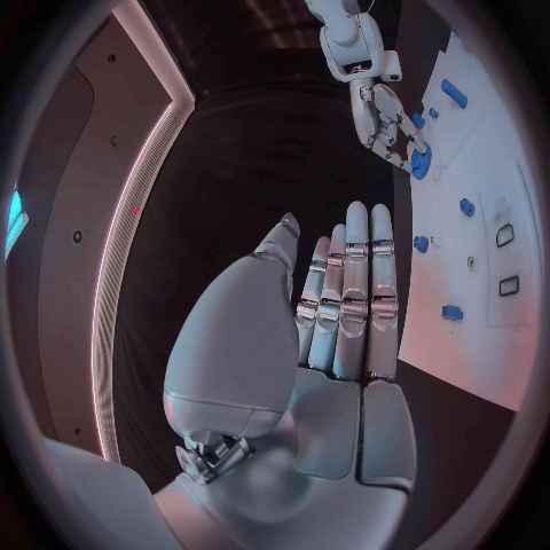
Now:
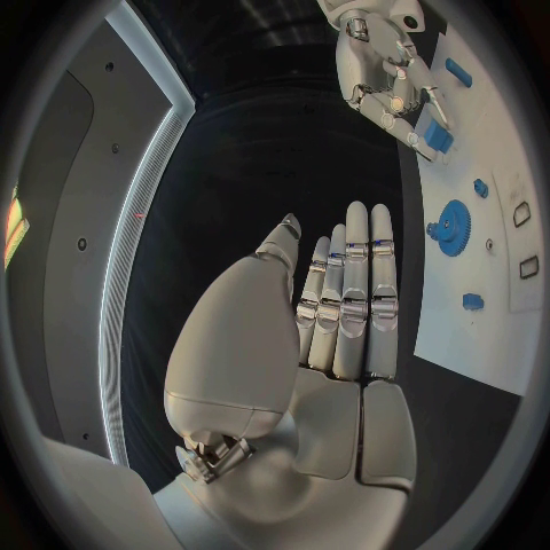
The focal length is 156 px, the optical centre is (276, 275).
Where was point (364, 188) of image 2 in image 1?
[360, 195]
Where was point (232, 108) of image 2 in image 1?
[232, 107]
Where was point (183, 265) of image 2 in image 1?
[179, 262]
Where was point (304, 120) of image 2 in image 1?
[303, 125]
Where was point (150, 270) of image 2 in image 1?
[145, 266]
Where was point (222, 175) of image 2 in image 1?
[220, 175]
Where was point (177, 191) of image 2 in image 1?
[174, 188]
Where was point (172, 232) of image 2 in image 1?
[168, 228]
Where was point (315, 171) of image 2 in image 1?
[312, 176]
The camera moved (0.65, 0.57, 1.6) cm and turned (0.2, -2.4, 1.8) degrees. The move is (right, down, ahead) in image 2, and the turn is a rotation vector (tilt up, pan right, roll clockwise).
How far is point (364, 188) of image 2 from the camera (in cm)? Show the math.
In image 1: (360, 195)
Lens distortion: too large to triangulate
Estimated depth ≈ 54.6 cm
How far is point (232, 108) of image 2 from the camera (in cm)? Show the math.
In image 1: (232, 107)
Lens distortion: too large to triangulate
Estimated depth ≈ 88.5 cm
